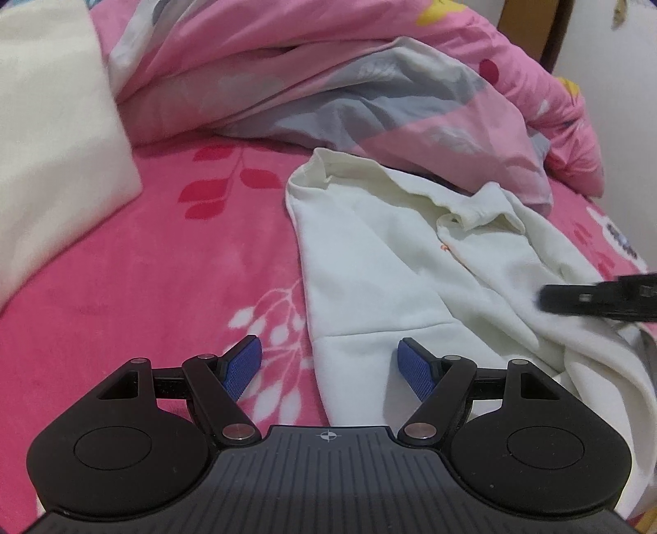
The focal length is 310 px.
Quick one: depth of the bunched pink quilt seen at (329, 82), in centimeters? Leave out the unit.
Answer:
31.8
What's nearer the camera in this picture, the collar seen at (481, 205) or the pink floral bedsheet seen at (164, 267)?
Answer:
pink floral bedsheet
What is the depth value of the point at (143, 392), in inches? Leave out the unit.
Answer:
2.7
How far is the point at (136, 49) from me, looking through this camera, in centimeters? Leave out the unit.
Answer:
20.4
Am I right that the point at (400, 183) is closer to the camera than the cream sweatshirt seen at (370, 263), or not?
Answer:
No
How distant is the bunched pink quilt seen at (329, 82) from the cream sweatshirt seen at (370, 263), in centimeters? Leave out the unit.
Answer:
24.8
